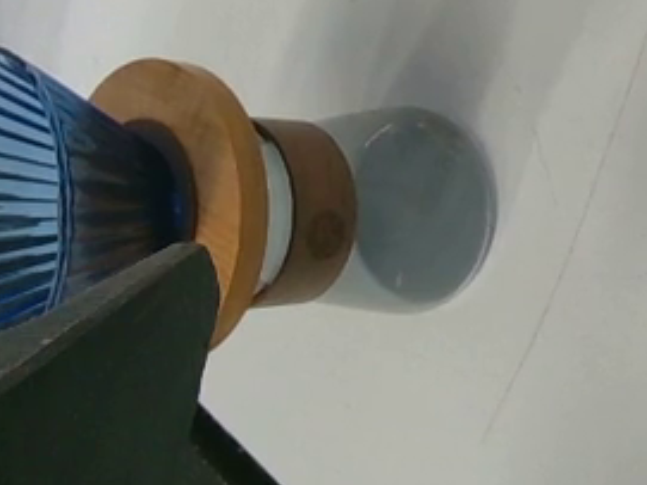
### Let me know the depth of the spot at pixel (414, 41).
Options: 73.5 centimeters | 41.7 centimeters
41.7 centimeters

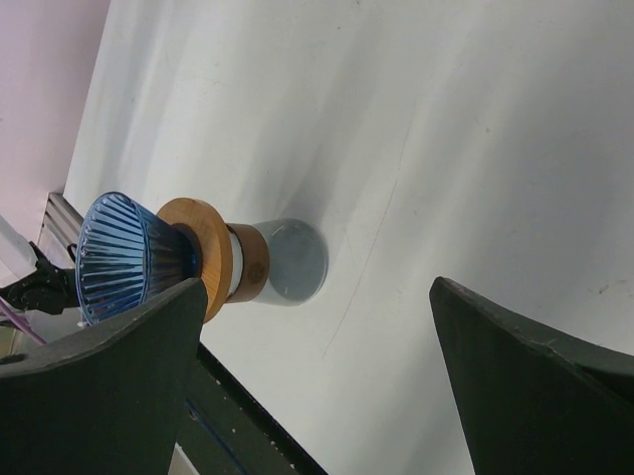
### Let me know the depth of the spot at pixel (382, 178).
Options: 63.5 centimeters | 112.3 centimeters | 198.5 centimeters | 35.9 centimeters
35.9 centimeters

